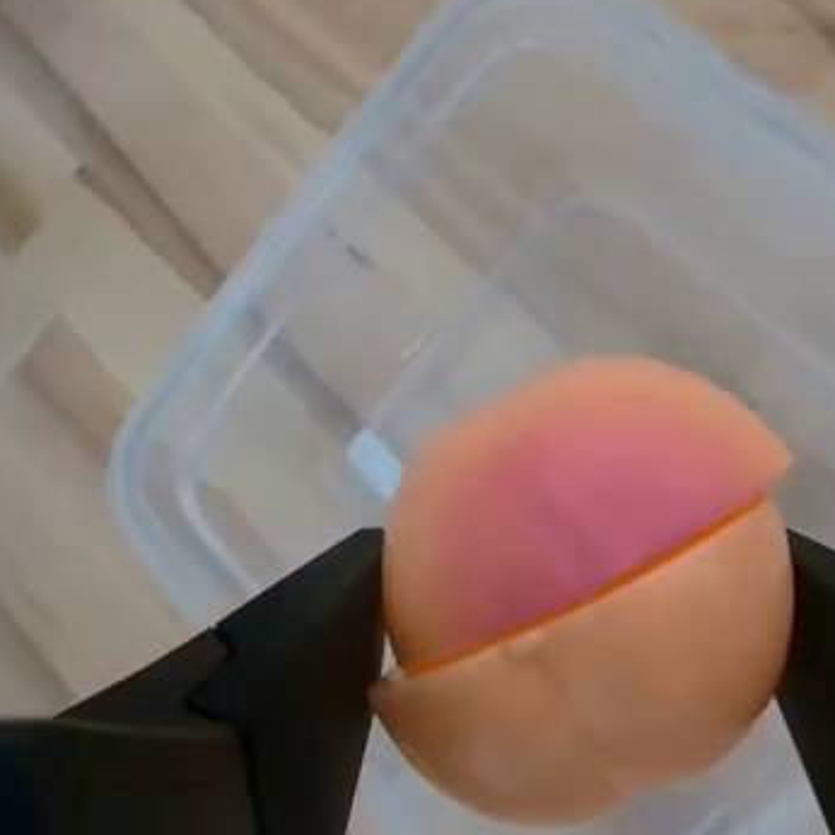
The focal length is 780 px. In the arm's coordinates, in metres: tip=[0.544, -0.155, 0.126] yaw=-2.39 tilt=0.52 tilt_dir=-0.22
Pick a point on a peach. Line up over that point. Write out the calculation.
Peach: pixel (582, 585)
Going straight down, the gripper lands at: (587, 557)
Error right in the image ~ 0.006 m
Error up in the image ~ 0.000 m
Image right, in the arm's axes = (cos(yaw), sin(yaw)) = (cos(-2.39), sin(-2.39)) = (-0.731, -0.683)
Image up, in the arm's axes = (-sin(yaw), cos(yaw)) = (0.683, -0.731)
Move = error right * image right + error up * image up = 0.006 * (-0.731, -0.683) + 0.000 * (0.683, -0.731) = (-0.004, -0.004) m
Goal = tip + move = (0.544, -0.155) + (-0.004, -0.004) = (0.540, -0.159) m
Length of the move = sqrt((-0.004)**2 + (-0.004)**2) = 0.006 m
Lined up before moving (within 0.02 m)? 0.006 < 0.02, so yes
